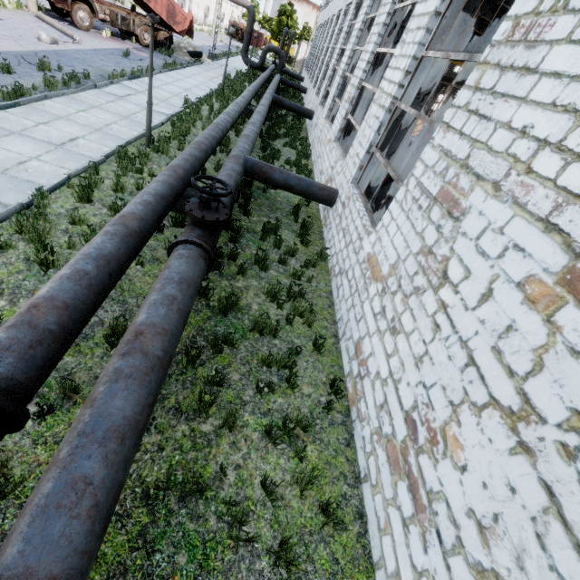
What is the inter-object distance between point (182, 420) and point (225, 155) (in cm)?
1032

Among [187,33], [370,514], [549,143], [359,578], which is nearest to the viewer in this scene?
[549,143]

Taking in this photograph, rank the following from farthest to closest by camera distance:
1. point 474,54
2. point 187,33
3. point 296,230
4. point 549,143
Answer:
1. point 187,33
2. point 296,230
3. point 474,54
4. point 549,143

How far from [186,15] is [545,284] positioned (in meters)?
31.0

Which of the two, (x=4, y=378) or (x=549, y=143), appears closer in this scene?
(x=4, y=378)

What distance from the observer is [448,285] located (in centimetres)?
347

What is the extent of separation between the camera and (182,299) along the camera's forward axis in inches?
146

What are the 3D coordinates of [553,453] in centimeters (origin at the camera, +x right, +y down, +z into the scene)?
(187, 116, 206)

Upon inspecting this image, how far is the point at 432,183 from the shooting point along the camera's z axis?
433cm

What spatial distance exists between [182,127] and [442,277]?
11616 millimetres

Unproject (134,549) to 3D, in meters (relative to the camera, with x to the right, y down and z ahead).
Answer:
(-1.44, 2.41, 2.69)

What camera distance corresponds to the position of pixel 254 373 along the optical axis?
4.71 metres

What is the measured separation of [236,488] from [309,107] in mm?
26029

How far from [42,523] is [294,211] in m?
8.71

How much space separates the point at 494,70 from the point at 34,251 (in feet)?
24.1

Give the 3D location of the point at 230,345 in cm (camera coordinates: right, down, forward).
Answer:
(-100, 94, 489)

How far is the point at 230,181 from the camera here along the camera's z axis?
6699 mm

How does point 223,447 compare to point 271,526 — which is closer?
point 271,526

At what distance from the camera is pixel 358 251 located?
247 inches

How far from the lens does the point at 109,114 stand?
33.9 ft

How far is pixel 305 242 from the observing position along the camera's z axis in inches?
322

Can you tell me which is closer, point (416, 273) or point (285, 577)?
point (285, 577)

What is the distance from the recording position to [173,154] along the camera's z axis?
32.0 ft
